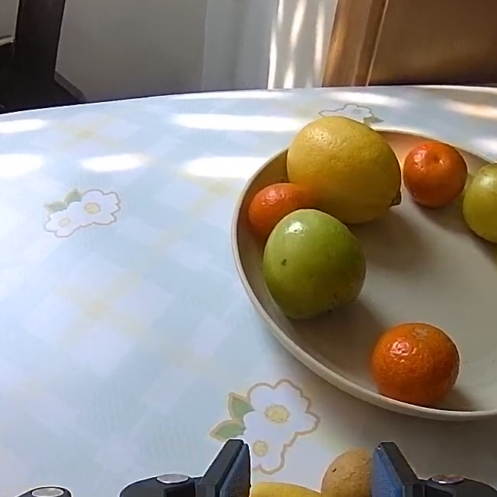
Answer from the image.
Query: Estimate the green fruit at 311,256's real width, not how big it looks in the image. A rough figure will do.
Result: Roughly 0.04 m.
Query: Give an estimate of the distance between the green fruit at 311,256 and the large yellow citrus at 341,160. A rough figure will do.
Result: Roughly 0.06 m.
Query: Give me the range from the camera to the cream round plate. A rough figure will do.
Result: Roughly 0.30 m.
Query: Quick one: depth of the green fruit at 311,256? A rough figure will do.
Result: Roughly 0.24 m.
